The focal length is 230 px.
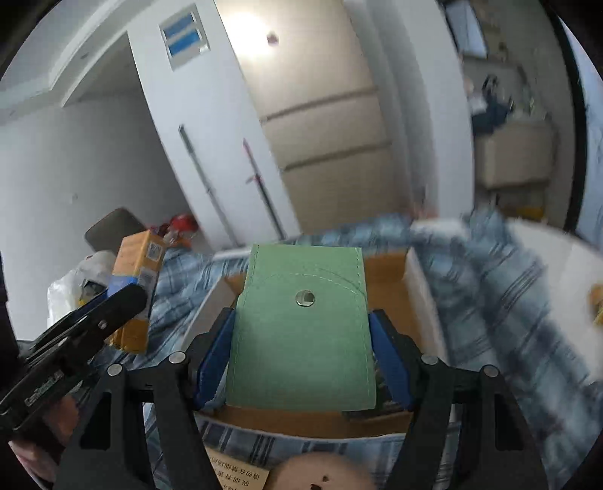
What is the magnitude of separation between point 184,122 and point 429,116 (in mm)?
1552

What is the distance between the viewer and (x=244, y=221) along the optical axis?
5.772 ft

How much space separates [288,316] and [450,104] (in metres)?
1.221

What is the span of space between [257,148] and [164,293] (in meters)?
1.305

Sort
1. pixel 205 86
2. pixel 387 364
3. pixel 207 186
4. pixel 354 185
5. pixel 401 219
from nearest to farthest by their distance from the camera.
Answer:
pixel 387 364, pixel 401 219, pixel 354 185, pixel 205 86, pixel 207 186

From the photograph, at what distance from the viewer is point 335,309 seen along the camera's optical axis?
0.110 metres

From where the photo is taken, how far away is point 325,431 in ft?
0.464

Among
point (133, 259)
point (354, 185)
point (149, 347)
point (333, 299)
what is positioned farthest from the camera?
point (354, 185)

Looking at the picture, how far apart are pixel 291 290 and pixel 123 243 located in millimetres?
153

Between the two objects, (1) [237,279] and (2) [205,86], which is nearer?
(1) [237,279]

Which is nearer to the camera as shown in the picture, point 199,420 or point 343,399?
point 343,399

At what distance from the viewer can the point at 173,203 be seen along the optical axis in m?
2.931

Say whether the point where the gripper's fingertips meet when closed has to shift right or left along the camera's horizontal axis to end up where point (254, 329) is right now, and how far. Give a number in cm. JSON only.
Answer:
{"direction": "left", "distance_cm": 2.3}

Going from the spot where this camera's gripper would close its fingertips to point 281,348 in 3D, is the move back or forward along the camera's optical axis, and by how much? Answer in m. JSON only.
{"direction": "back", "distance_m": 0.031}

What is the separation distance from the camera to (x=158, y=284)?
1.213 feet

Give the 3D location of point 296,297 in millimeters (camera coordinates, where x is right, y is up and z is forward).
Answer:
(-2, -23, 114)

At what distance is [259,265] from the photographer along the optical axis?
0.126 meters

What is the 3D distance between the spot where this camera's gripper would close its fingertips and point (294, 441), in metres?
0.119

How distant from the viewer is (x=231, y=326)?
0.102 metres

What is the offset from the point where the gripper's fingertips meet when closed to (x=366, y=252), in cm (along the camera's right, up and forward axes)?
(8.7, 3.6, 17.1)

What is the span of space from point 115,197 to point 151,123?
1285 millimetres

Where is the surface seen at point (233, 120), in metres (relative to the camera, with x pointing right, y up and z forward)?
(-0.443, 0.869, 1.307)

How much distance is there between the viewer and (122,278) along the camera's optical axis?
0.443 feet

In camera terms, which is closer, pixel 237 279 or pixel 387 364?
pixel 387 364

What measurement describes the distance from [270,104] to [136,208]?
2519 millimetres

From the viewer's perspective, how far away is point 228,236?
185.1 centimetres

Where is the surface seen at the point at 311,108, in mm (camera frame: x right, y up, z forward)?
(45, 595, 831)
